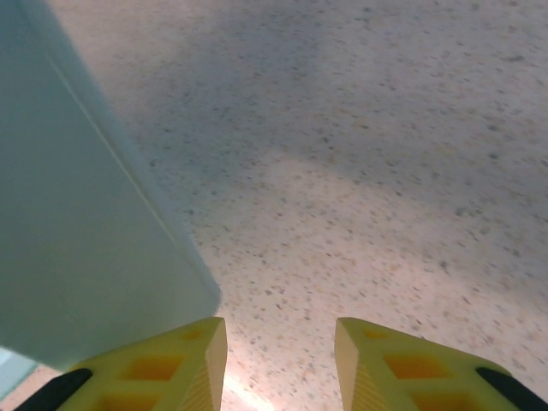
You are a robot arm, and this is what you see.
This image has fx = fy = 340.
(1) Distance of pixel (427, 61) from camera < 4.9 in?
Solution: No
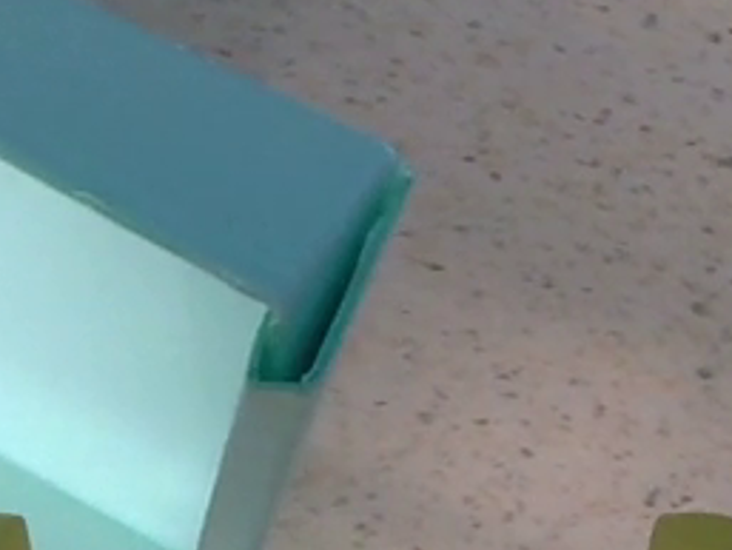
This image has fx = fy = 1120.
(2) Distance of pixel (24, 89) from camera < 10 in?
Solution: Yes
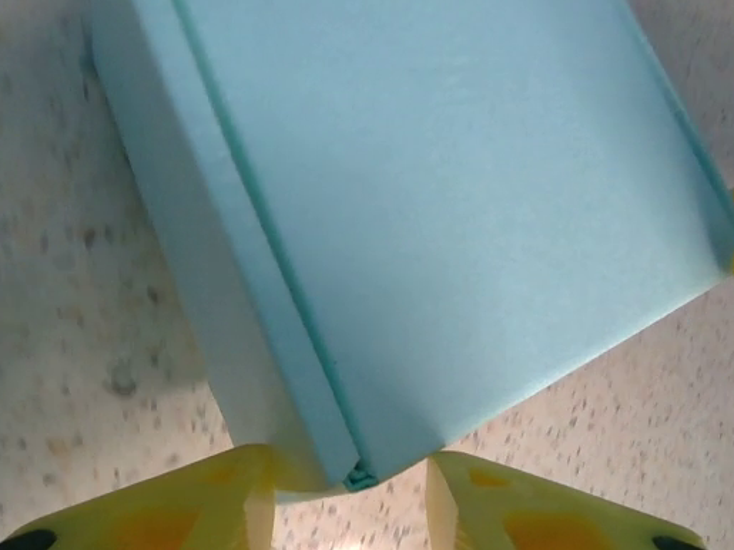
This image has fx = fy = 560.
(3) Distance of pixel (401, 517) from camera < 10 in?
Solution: Yes
